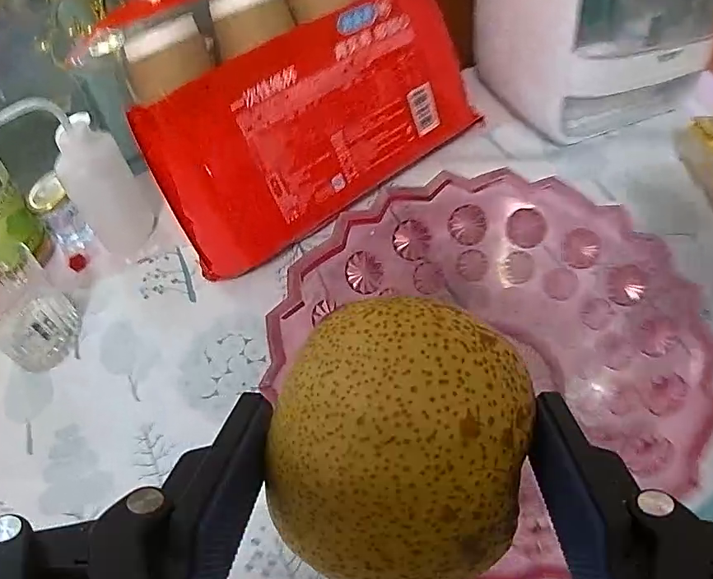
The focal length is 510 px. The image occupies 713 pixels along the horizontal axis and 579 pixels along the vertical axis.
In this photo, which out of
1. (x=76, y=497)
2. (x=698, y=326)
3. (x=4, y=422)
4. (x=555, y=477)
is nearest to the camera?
(x=555, y=477)

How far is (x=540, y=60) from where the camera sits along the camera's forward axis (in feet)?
1.280

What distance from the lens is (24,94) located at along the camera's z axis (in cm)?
41.3

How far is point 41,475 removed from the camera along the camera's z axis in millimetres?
325

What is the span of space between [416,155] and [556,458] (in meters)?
0.371

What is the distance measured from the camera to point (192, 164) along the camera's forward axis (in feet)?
1.087

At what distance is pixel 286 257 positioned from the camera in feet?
1.369

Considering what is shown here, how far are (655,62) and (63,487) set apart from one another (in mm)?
620

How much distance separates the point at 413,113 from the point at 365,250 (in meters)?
0.143

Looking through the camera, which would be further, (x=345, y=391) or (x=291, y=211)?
(x=291, y=211)

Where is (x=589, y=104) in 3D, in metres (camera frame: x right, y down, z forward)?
(0.216, -0.174, 0.416)

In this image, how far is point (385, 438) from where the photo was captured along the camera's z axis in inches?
3.60

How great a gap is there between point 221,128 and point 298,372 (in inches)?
10.50

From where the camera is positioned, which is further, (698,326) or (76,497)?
(76,497)

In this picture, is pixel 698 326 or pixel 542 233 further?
pixel 542 233

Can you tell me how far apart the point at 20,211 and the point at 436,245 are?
386mm

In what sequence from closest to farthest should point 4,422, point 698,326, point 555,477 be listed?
point 555,477
point 698,326
point 4,422

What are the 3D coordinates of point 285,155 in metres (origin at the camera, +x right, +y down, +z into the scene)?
(-0.053, -0.098, 0.361)

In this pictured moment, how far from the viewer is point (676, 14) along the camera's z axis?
362 millimetres

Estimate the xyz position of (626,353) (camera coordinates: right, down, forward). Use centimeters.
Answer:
(18.0, 4.4, 30.3)

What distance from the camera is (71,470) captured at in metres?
0.327

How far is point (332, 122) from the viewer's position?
370 mm

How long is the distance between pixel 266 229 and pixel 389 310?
0.284 m
